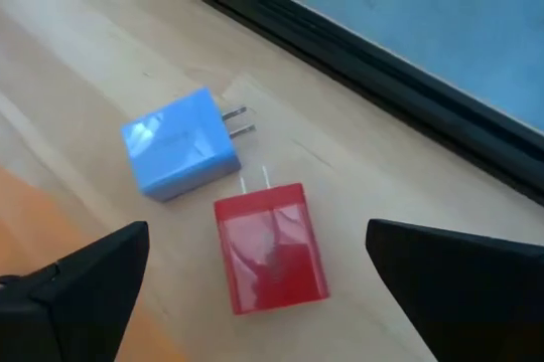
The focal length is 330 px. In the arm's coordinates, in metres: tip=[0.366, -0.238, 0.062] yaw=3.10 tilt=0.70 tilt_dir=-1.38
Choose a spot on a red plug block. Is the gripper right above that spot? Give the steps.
Red plug block: at (270, 246)
Where the gripper would land: (271, 251)
Gap right in the picture ~ -0.001 m
Gap up in the picture ~ 0.002 m
Picture right, in the arm's axes = (cos(yaw), sin(yaw)) = (cos(3.10), sin(3.10)) = (-0.999, 0.042)
Picture up, in the arm's axes = (-sin(yaw), cos(yaw)) = (-0.042, -0.999)
Move = gap right * picture right + gap up * picture up = -0.001 * (-0.999, 0.042) + 0.002 * (-0.042, -0.999) = (0.001, -0.002) m
Goal = tip + move = (0.366, -0.238) + (0.001, -0.002) = (0.367, -0.240) m
Length of the move = sqrt(0.001**2 + (-0.002)**2) = 0.002 m
Lined up (within 0.02 m)? 0.002 < 0.02, so yes
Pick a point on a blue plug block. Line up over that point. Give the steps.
Blue plug block: at (179, 144)
Where the gripper would land: (271, 251)
Gap right in the picture ~ -0.047 m
Gap up in the picture ~ 0.057 m
Picture right, in the arm's axes = (cos(yaw), sin(yaw)) = (cos(3.10), sin(3.10)) = (-0.999, 0.042)
Picture up, in the arm's axes = (-sin(yaw), cos(yaw)) = (-0.042, -0.999)
Move = gap right * picture right + gap up * picture up = -0.047 * (-0.999, 0.042) + 0.057 * (-0.042, -0.999) = (0.045, -0.059) m
Goal = tip + move = (0.366, -0.238) + (0.045, -0.059) = (0.411, -0.297) m
Length of the move = sqrt(0.045**2 + (-0.059)**2) = 0.074 m
Lined up before the move (within 0.02 m)? 0.074 >= 0.02, so no
